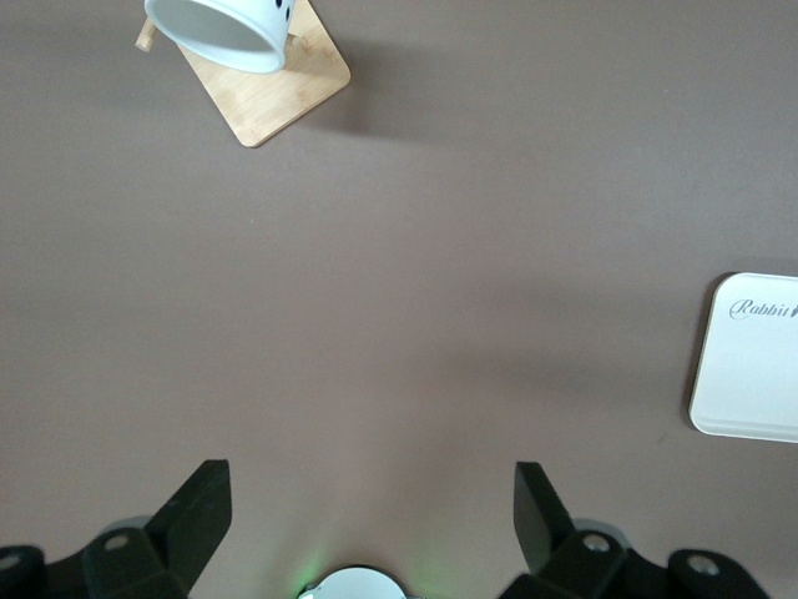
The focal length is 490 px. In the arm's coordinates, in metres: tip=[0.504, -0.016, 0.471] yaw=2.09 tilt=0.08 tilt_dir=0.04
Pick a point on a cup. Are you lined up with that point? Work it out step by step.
Cup: pixel (237, 43)
Where the gripper would land: (409, 293)
Gap right in the picture ≈ -0.125 m
Gap up in the picture ≈ 0.233 m
Picture right, in the arm's axes = (cos(yaw), sin(yaw)) = (cos(2.09), sin(2.09)) = (-0.496, 0.868)
Picture up, in the arm's axes = (-sin(yaw), cos(yaw)) = (-0.868, -0.496)
Move = gap right * picture right + gap up * picture up = -0.125 * (-0.496, 0.868) + 0.233 * (-0.868, -0.496) = (-0.140, -0.224) m
Goal = tip + move = (0.504, -0.016) + (-0.140, -0.224) = (0.364, -0.240) m
Distance to move = sqrt((-0.140)^2 + (-0.224)^2) = 0.264 m
Lined up (within 0.02 m)? 0.264 >= 0.02, so no
